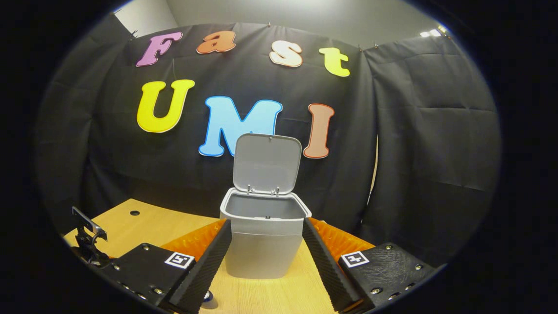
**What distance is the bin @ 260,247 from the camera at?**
~26.7 cm.

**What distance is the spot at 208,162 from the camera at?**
~62.5 cm.

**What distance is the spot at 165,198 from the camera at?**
~59.9 cm.

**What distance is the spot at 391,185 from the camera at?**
~64.1 cm.

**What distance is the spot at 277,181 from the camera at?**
~45.4 cm.

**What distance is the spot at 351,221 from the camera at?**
~82.2 cm.

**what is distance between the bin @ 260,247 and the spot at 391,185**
~72.7 cm.

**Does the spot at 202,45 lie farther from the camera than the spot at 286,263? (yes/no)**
Yes.

